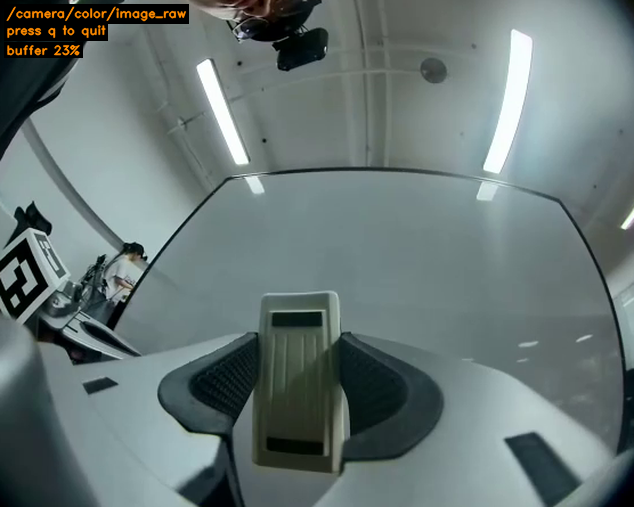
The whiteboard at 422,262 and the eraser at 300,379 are 0.24 metres apart.
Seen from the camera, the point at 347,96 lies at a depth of 1.28 metres.
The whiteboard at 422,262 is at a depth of 0.24 metres.
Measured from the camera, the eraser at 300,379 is 0.09 metres away.
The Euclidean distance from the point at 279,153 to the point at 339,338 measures 2.33 metres.
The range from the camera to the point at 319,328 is 0.10 metres.
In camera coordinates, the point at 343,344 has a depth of 0.09 metres.
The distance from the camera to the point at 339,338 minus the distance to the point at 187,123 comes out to -1.45 metres.
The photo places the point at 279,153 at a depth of 1.95 metres.
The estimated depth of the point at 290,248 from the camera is 0.31 metres.
